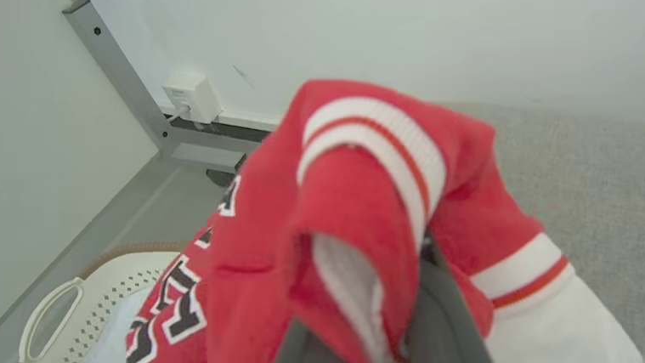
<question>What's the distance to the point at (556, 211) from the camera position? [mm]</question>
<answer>Approximately 233 millimetres.</answer>
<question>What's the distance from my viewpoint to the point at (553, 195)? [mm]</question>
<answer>Approximately 241 millimetres.</answer>
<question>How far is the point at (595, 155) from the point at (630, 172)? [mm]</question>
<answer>Approximately 23 millimetres.</answer>
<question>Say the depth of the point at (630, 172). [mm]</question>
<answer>Approximately 239 millimetres.</answer>
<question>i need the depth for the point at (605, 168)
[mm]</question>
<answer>Approximately 245 millimetres.</answer>
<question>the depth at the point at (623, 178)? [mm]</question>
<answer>Approximately 237 millimetres.</answer>
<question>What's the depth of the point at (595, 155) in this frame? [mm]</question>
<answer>Approximately 254 millimetres.</answer>
